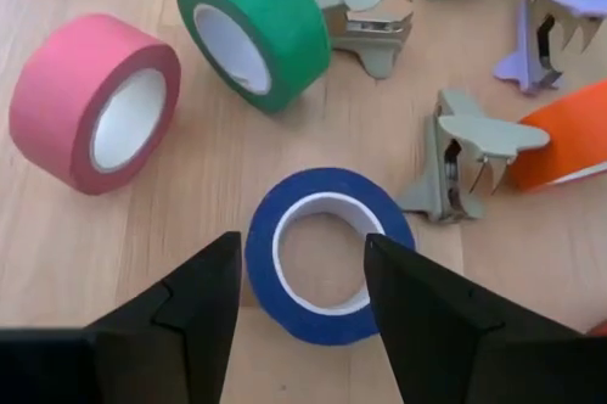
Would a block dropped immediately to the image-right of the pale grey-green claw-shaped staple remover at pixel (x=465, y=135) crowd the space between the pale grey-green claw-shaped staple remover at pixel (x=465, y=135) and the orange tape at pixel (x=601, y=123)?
Yes.
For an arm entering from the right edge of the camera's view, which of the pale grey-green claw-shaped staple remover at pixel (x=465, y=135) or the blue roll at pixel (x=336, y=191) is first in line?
The pale grey-green claw-shaped staple remover.
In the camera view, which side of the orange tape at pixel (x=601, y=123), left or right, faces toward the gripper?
Left.
